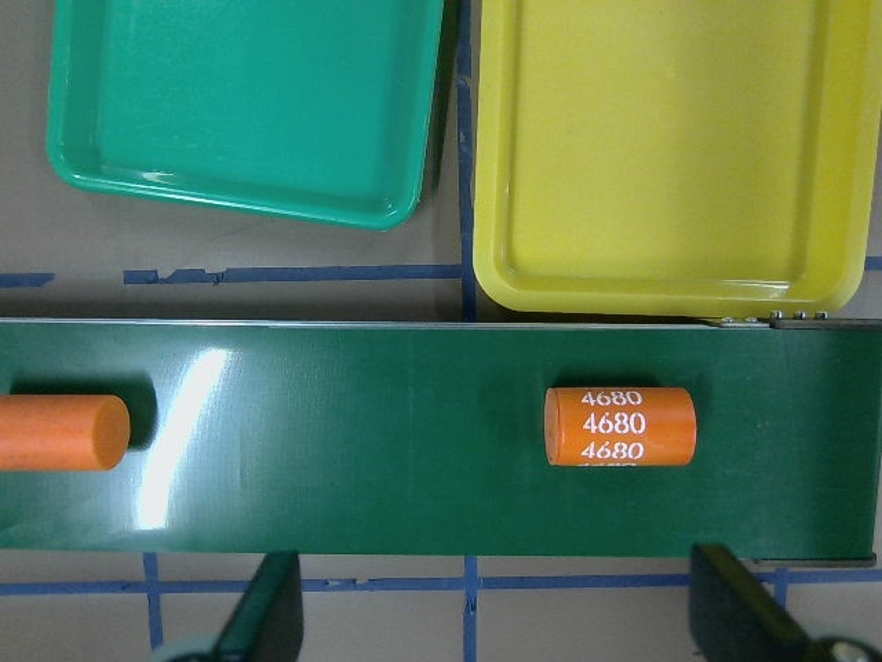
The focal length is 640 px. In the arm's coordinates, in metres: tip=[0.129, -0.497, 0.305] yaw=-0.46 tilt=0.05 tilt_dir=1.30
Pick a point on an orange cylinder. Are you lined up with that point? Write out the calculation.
Orange cylinder: at (613, 426)
Spot straight below the gripper: (468, 400)
Gap right in the picture ≈ 0.084 m
Gap up in the picture ≈ -0.013 m
Picture right, in the arm's axes = (cos(yaw), sin(yaw)) = (cos(-0.46), sin(-0.46)) = (0.896, -0.444)
Picture up, in the arm's axes = (-sin(yaw), cos(yaw)) = (0.444, 0.896)
Move = gap right * picture right + gap up * picture up = 0.084 * (0.896, -0.444) + (-0.013) * (0.444, 0.896) = (0.069, -0.049) m
Goal = tip + move = (0.129, -0.497) + (0.069, -0.049) = (0.198, -0.546) m
Length of the move = sqrt(0.069^2 + (-0.049)^2) = 0.085 m
Lined up (within 0.02 m)? 0.085 >= 0.02, so no
